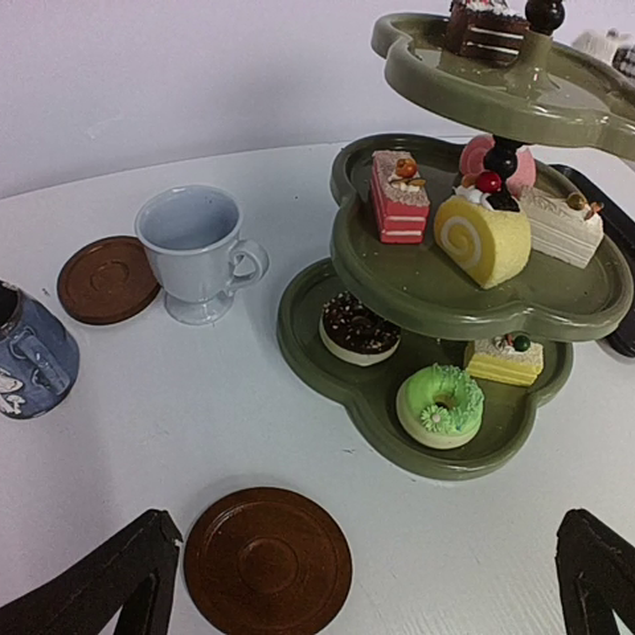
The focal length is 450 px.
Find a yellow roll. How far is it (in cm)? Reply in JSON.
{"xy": [490, 244], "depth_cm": 25.0}
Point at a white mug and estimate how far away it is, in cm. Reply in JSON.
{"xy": [187, 225], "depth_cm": 35.6}
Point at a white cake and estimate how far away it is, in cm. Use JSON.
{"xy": [569, 237], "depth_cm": 28.8}
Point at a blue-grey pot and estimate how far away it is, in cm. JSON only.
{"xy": [25, 356], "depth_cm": 25.5}
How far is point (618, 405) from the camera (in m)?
0.397
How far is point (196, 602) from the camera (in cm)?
22.5
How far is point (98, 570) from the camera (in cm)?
6.2
